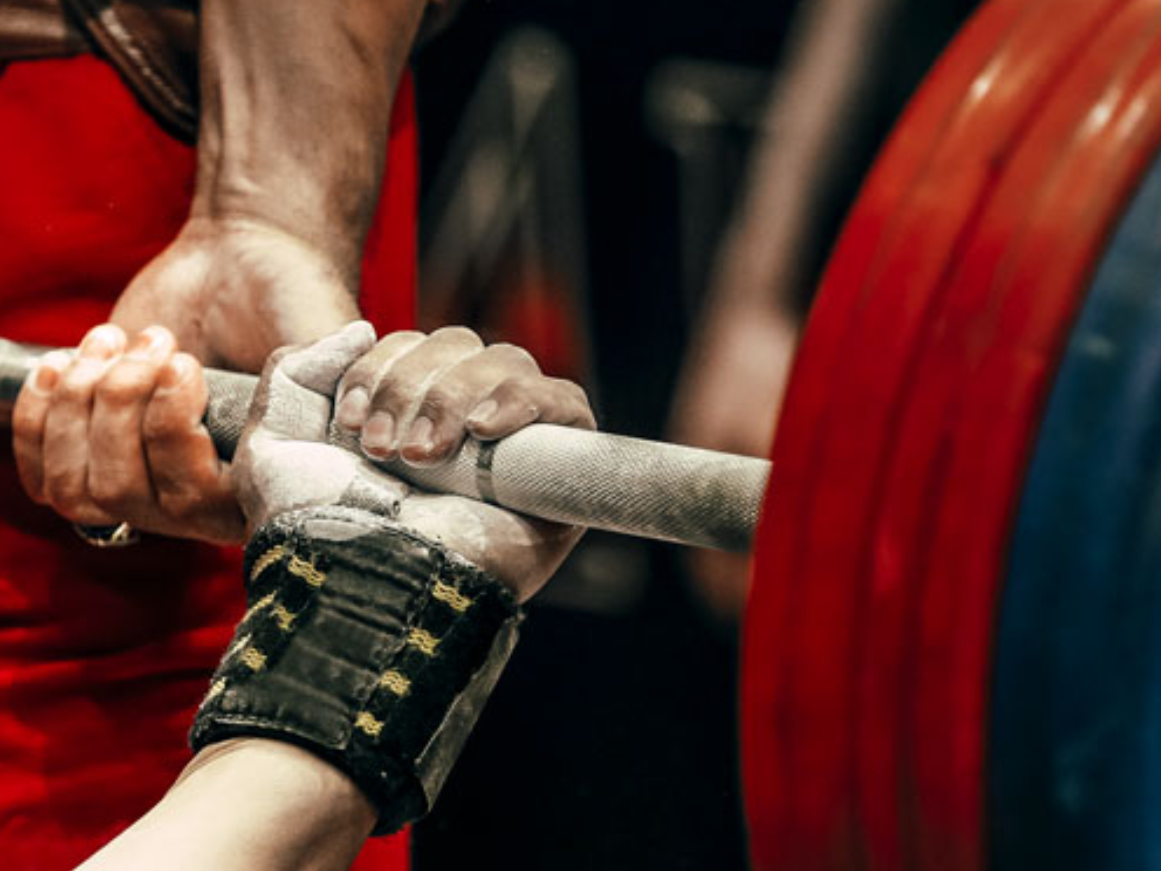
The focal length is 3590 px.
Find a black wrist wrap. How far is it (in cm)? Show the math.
Position in the image: (361, 652)
Opposite edges: (246, 579), (471, 722)
Apparent size = √((471 - 246)² + (722 - 579)²) = 267 px
Actual size ≈ 8.2 cm
Depth = focal length · actual size / apparent size = 3590 · 8.2 / 267 = 110.3 cm
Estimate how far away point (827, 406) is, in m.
0.951
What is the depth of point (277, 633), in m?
1.101
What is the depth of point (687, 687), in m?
1.485
